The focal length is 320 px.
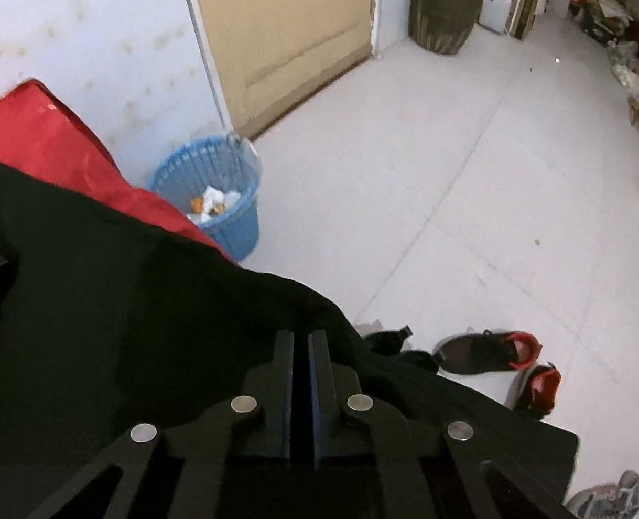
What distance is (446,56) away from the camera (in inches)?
49.52

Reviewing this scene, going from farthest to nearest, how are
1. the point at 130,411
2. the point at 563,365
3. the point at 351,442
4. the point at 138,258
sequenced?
the point at 563,365 > the point at 138,258 > the point at 130,411 > the point at 351,442

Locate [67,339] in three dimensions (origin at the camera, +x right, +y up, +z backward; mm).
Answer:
(-128, -42, -125)

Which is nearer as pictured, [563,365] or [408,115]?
[563,365]

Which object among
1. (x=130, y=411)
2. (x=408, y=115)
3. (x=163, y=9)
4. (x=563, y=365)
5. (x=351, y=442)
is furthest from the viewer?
(x=408, y=115)

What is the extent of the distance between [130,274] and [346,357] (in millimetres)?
113

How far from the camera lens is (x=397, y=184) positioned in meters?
0.887

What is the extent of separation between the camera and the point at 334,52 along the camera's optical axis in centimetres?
103.4

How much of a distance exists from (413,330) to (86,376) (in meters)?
0.674

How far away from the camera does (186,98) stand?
658 millimetres

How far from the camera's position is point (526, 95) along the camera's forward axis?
1169 mm

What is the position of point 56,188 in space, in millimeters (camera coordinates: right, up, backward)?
(-193, 53, -177)

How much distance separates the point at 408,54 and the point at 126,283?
5.083 feet

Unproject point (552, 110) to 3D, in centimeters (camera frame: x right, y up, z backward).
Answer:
(114.4, 70.9, -113.6)

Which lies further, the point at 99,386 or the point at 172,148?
the point at 172,148

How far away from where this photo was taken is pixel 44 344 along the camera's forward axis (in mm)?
123

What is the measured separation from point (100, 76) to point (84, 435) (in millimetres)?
629

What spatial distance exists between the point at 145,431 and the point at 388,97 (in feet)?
4.064

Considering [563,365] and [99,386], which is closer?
[99,386]

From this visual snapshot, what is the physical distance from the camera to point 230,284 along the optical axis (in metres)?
0.144

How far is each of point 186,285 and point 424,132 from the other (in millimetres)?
1045

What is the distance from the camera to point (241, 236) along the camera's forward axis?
2.295ft

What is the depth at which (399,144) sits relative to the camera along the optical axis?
3.154ft
